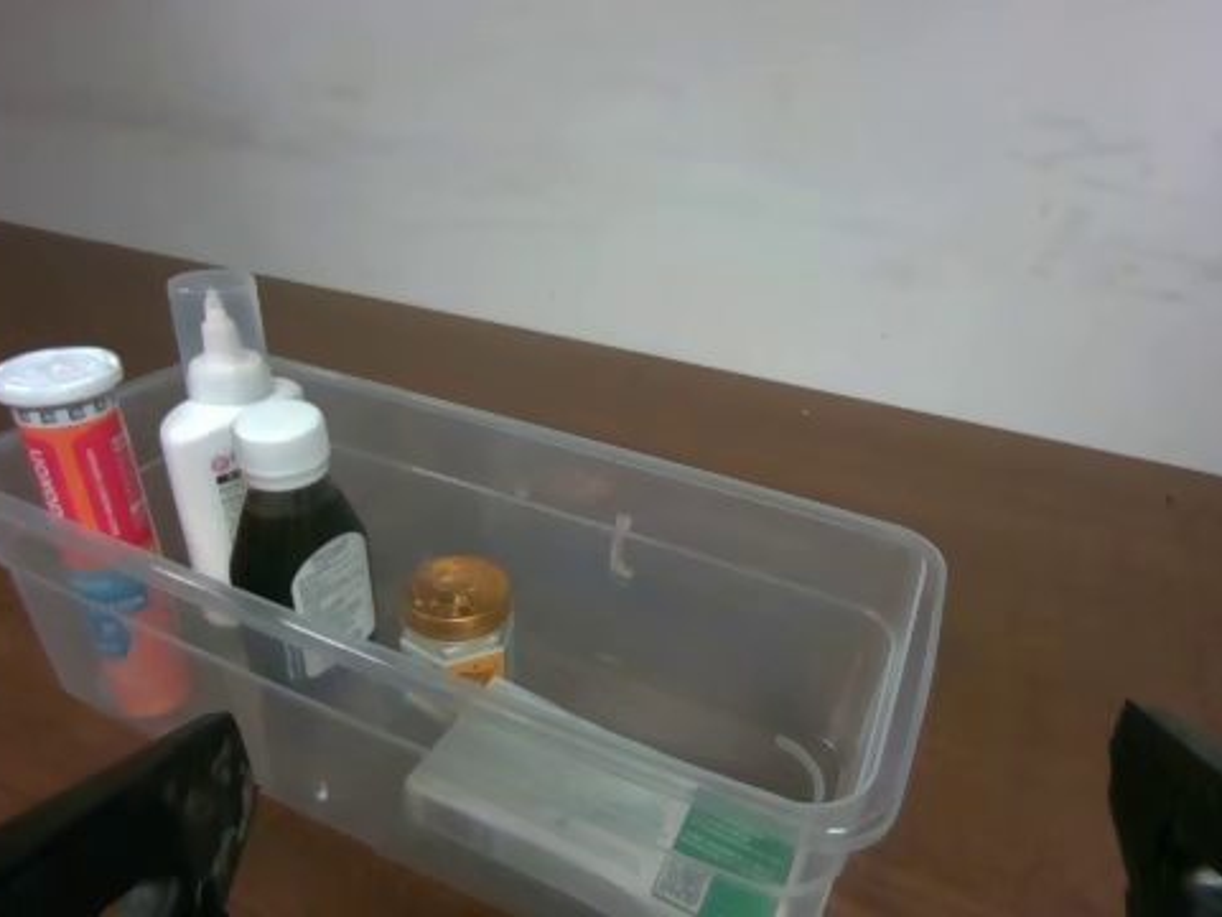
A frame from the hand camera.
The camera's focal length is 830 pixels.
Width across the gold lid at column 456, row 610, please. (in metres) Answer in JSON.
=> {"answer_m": 0.038}
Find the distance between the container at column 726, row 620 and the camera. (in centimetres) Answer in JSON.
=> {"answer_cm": 30.9}
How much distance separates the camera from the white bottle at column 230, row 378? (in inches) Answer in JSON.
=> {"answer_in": 12.3}
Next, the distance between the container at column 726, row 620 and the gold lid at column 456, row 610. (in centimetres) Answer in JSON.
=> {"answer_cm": 10.0}
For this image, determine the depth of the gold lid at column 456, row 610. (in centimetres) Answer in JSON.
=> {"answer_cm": 30.5}
